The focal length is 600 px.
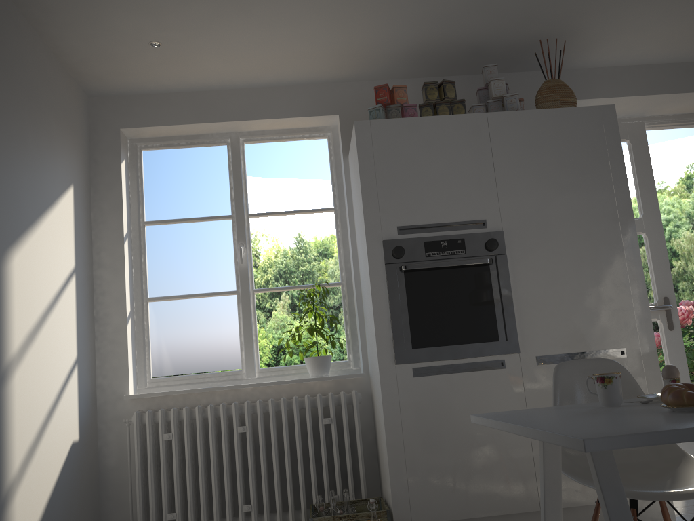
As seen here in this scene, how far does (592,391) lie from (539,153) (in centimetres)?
138

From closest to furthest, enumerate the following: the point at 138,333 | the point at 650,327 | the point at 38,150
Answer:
the point at 38,150
the point at 650,327
the point at 138,333

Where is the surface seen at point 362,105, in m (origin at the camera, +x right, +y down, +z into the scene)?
(0.09, -1.07, 3.62)

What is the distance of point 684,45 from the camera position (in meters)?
3.58

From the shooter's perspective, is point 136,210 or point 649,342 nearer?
point 649,342

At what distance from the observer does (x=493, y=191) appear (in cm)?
304

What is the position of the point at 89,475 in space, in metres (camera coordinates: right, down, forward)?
(-1.32, 0.97, 3.06)

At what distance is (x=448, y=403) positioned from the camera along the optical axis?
112 inches

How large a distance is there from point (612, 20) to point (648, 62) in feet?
2.21

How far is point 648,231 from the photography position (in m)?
3.92

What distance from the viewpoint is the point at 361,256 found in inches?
128

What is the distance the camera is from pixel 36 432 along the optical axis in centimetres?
253

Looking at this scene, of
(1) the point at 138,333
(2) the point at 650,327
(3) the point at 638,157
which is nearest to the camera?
(2) the point at 650,327

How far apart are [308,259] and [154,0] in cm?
975

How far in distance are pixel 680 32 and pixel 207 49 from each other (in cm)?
265

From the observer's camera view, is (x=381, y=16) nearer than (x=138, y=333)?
Yes

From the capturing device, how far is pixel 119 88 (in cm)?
346

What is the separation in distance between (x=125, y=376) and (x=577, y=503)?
7.88ft

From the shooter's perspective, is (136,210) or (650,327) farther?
(136,210)

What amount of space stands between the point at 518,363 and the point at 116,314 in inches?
85.4

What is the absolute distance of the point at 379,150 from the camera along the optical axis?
3.04 metres

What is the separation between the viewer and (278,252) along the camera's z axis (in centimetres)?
1224

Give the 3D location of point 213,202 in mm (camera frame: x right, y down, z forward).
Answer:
(-812, -497, 3663)
